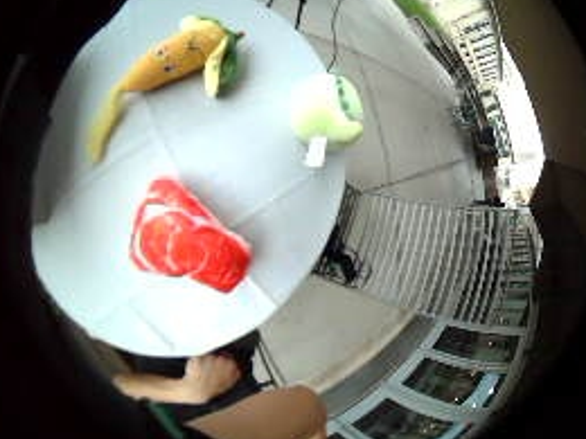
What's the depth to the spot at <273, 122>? 25.8 centimetres.
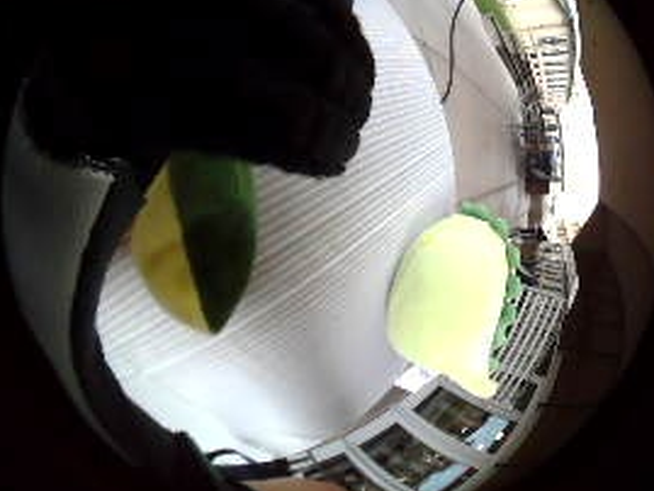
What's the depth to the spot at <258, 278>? 9.3 centimetres.
